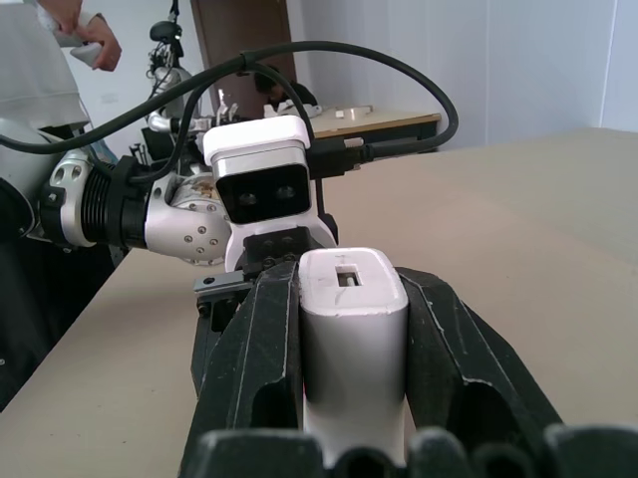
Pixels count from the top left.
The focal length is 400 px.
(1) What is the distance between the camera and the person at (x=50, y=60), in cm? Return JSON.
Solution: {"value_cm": 81.1}
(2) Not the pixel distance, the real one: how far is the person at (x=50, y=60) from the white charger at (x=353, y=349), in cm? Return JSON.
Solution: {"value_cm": 100.4}
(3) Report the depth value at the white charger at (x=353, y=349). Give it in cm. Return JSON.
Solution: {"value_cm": 7.6}
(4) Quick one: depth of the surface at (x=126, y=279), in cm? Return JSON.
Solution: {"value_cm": 38.7}
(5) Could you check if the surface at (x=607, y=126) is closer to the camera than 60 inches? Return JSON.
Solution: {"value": true}
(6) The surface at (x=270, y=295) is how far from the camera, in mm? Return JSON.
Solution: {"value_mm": 75}
